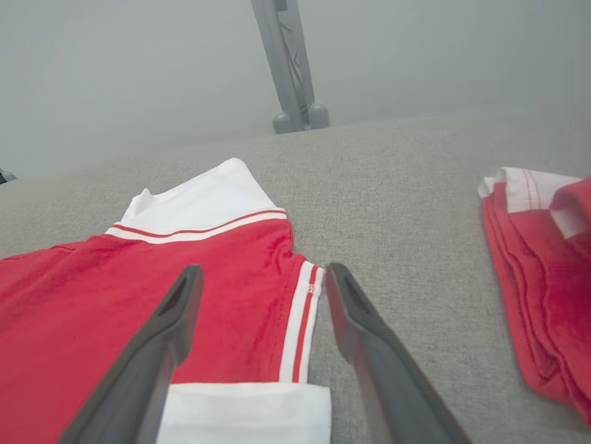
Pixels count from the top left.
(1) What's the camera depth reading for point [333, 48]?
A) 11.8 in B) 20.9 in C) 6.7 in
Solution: B) 20.9 in
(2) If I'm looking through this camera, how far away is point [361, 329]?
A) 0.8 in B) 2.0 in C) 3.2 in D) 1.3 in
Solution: C) 3.2 in
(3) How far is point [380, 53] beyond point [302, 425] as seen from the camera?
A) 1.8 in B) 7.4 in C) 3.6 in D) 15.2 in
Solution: D) 15.2 in
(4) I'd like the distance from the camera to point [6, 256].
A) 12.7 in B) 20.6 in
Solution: A) 12.7 in
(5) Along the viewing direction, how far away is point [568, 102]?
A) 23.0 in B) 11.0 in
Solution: B) 11.0 in
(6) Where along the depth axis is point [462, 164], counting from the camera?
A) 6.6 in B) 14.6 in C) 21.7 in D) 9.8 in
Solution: D) 9.8 in
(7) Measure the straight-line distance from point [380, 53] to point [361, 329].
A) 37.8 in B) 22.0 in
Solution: B) 22.0 in
